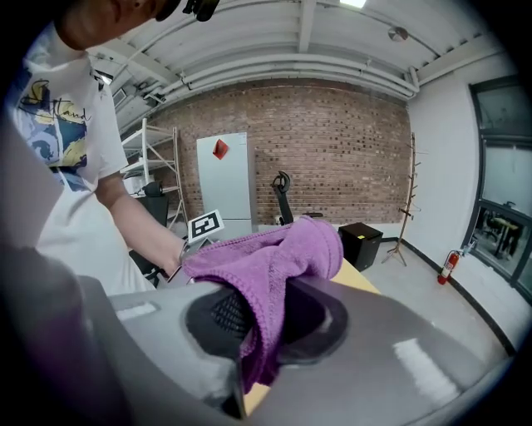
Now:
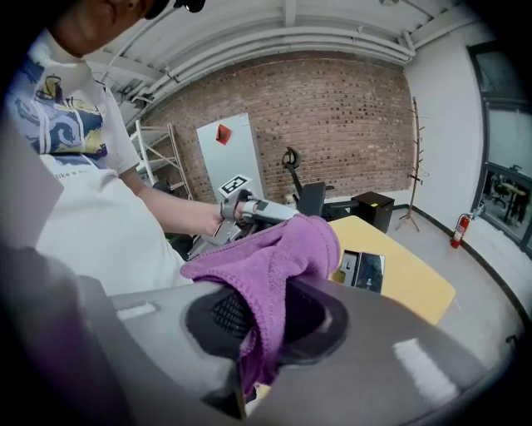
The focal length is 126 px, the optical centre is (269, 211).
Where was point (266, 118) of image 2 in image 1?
[266, 139]
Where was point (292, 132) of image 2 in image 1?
[289, 156]
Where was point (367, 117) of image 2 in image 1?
[365, 149]
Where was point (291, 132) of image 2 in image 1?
[288, 156]
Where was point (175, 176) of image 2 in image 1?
[171, 180]
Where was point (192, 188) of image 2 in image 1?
[185, 194]
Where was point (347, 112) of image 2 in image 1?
[345, 143]
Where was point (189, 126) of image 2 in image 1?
[193, 133]
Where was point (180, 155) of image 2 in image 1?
[180, 160]
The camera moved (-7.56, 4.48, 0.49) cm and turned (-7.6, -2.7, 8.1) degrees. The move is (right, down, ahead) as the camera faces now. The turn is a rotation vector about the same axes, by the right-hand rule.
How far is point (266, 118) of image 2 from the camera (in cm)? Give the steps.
Match in image 1: (266, 139)
Lens distortion: too large to triangulate
Estimated depth ≈ 138.2 cm
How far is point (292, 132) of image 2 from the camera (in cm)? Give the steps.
Match in image 1: (289, 156)
Lens distortion: too large to triangulate
Estimated depth ≈ 144.2 cm
